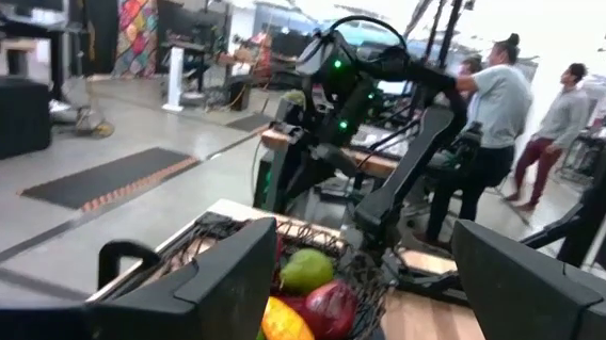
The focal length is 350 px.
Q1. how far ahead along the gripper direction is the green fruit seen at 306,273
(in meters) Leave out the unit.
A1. 0.353

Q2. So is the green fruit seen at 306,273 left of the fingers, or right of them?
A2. left

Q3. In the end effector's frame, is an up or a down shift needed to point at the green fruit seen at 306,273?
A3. down

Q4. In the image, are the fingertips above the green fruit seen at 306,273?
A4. yes

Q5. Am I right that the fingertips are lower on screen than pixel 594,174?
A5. yes

